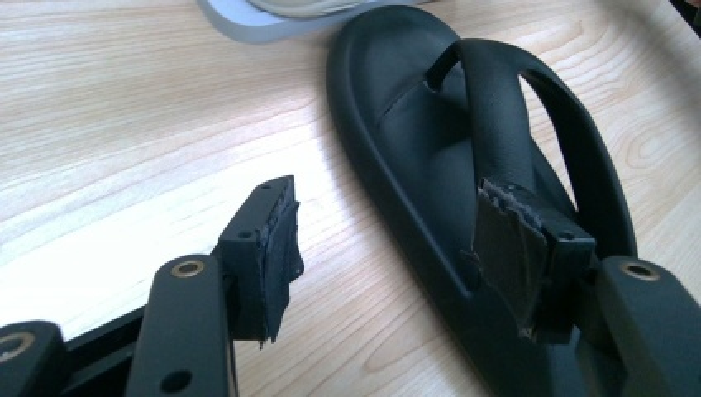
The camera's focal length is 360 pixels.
Which one is closer up, point (650, 202) or point (557, 298)? Tell me briefly.
Closer: point (557, 298)

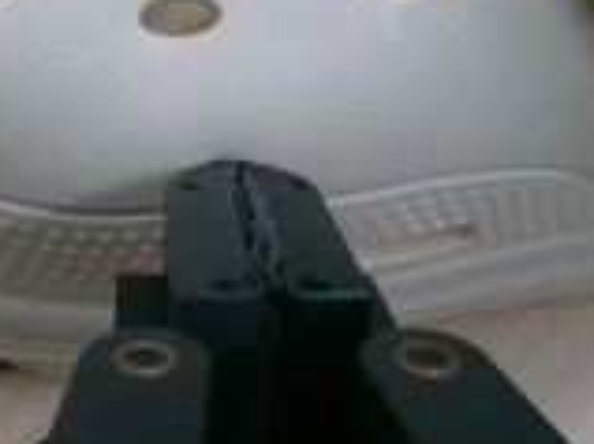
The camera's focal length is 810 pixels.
Which one is closer up, point (468, 371) or point (450, 72)? Tell me briefly.
Closer: point (468, 371)

